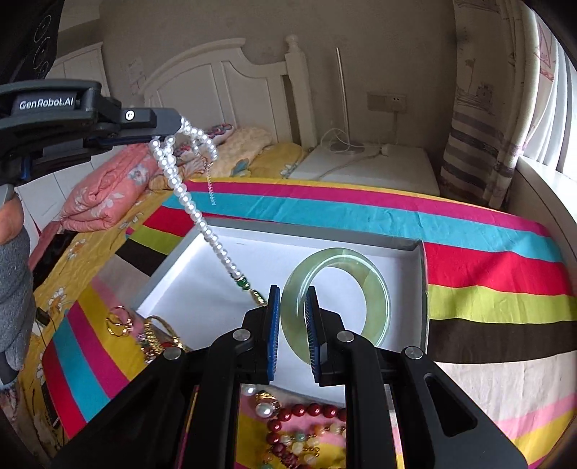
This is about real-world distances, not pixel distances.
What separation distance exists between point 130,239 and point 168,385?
0.44 m

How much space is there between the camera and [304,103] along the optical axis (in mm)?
896

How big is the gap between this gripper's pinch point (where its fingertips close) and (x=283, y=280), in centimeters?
11.2

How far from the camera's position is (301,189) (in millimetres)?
382

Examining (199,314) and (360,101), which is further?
(360,101)

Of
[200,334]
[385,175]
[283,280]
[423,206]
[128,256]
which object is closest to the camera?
[200,334]

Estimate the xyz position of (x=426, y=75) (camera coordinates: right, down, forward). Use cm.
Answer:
(57.2, -68.5, 61.1)

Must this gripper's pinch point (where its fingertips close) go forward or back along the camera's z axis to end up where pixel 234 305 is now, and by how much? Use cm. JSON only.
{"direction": "forward", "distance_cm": 9.1}

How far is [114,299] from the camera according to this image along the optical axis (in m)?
0.26

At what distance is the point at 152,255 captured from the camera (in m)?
0.32

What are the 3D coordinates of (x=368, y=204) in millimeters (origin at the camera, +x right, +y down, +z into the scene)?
(120, -53, 324)

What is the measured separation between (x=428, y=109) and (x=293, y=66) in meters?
0.63

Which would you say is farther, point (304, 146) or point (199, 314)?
point (304, 146)

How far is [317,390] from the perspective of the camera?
147mm

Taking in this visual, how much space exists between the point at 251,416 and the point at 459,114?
2.822 ft

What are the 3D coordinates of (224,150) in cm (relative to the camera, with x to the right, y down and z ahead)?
(-29.3, -39.1, 90.7)

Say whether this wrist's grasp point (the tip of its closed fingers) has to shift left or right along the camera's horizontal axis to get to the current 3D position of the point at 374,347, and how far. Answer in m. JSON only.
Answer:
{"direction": "right", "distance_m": 0.029}

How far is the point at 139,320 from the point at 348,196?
0.36 m

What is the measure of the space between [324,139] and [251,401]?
3.454 ft

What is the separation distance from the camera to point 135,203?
0.96 metres

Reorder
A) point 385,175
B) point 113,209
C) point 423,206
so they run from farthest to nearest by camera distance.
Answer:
point 113,209
point 385,175
point 423,206

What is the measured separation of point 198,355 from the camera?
0.07 meters

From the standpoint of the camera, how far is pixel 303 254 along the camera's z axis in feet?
0.86

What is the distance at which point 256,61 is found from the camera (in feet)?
2.78

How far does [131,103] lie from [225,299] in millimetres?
2124

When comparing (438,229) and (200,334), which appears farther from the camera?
(438,229)

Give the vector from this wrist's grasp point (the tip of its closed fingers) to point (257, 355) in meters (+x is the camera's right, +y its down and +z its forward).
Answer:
(-0.013, 0.005, -0.059)
